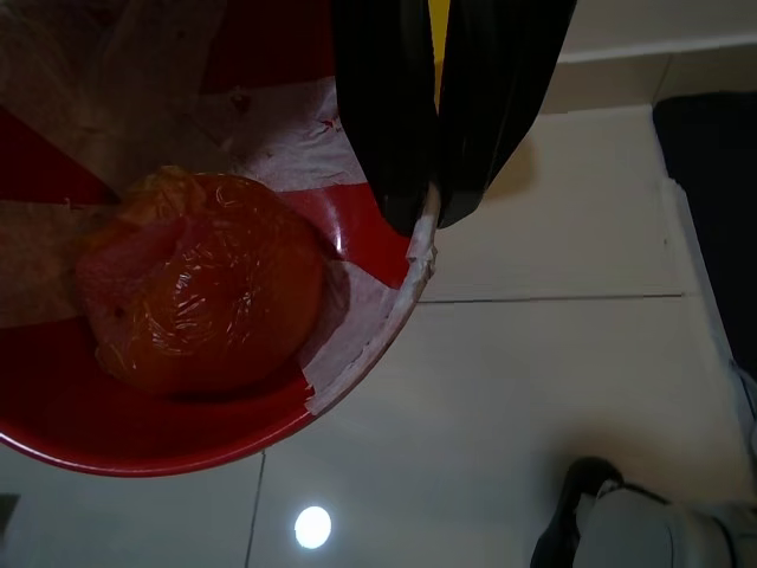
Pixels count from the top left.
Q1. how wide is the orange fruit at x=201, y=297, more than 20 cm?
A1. Nope

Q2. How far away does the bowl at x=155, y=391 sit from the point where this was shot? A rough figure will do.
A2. 13 cm

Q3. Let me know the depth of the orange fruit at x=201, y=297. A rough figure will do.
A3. 12 cm

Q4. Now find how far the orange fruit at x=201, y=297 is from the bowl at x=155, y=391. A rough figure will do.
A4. 3 cm

